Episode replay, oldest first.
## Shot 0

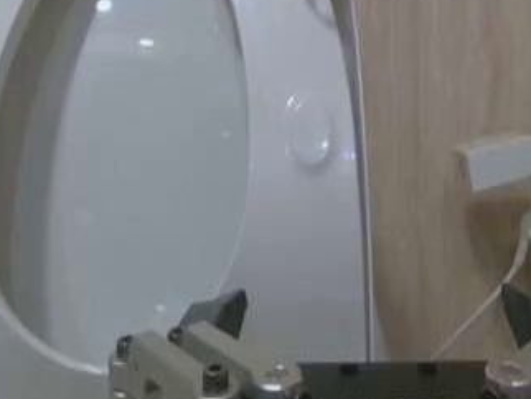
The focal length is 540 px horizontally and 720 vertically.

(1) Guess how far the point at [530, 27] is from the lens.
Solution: 675 millimeters.
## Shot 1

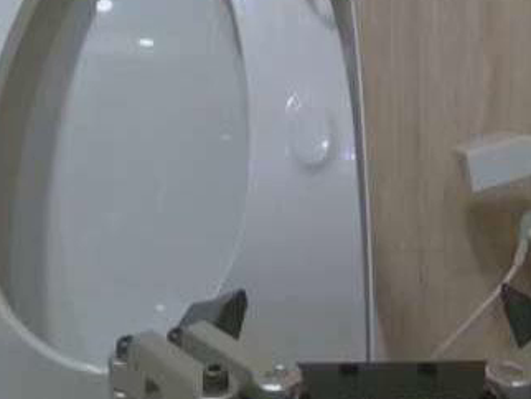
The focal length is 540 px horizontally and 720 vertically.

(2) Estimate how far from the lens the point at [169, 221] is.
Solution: 475 millimeters.
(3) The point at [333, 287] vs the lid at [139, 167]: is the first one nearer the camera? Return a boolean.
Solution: True
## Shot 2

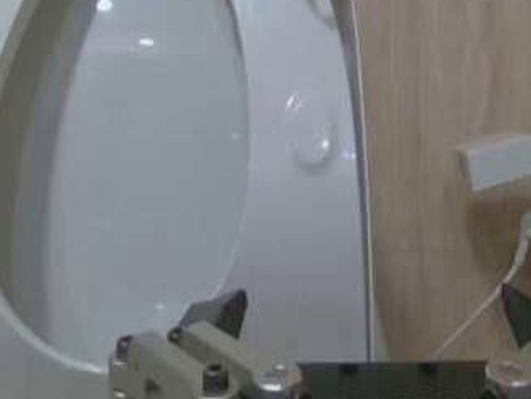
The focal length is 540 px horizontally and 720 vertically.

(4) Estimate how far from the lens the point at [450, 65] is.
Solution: 690 millimeters.
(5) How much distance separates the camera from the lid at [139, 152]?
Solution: 483 millimeters.
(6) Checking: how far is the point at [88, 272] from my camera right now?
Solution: 480 millimeters.
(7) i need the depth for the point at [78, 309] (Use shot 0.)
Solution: 475 millimeters.
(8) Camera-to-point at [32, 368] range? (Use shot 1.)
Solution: 421 millimeters.
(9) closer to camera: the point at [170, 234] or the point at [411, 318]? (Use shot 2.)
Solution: The point at [170, 234].
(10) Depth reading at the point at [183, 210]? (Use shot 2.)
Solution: 473 millimeters.
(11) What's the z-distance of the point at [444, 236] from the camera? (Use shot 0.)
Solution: 690 millimeters.
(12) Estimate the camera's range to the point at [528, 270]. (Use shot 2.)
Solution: 660 millimeters.
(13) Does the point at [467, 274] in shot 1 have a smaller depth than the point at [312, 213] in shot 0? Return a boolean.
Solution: False
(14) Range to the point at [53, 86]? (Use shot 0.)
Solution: 487 millimeters.
